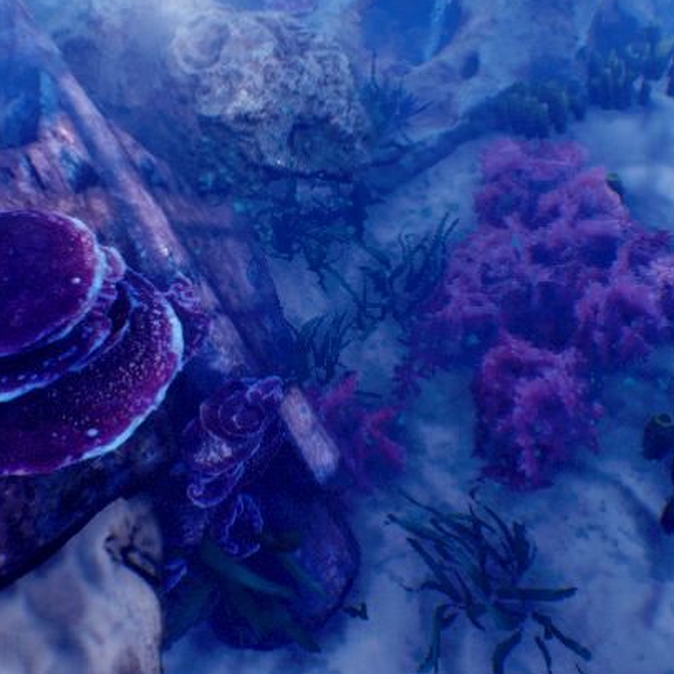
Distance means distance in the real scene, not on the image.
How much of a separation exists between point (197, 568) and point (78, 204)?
304 cm

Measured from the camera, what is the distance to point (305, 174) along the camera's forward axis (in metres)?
5.20

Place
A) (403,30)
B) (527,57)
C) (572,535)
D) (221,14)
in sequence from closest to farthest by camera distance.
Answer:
(572,535) → (221,14) → (527,57) → (403,30)

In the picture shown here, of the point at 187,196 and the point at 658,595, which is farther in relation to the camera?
the point at 187,196

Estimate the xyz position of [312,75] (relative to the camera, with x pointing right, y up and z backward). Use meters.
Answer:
(-0.24, 2.54, -4.88)

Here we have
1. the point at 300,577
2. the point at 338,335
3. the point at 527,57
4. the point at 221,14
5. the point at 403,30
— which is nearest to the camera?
the point at 300,577

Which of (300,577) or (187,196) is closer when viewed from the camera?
(300,577)

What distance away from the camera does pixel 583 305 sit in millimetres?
5443

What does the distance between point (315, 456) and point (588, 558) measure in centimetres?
224

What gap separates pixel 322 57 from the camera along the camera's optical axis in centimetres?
505

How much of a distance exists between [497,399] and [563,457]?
724mm

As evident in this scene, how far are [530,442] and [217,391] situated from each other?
2828 millimetres

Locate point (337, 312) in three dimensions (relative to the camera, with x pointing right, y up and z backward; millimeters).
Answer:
(-28, 328, -6465)

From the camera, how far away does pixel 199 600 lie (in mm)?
3911

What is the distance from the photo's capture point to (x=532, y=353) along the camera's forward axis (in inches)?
212

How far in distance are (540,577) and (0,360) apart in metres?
4.25

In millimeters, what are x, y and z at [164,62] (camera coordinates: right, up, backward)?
(-1831, 2928, -5157)

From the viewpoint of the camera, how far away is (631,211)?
20.9ft

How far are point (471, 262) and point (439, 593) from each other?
133 inches

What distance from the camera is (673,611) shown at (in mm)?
4294

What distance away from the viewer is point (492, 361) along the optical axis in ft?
18.2

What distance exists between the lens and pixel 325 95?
4.89 meters

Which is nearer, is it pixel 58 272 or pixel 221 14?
pixel 58 272
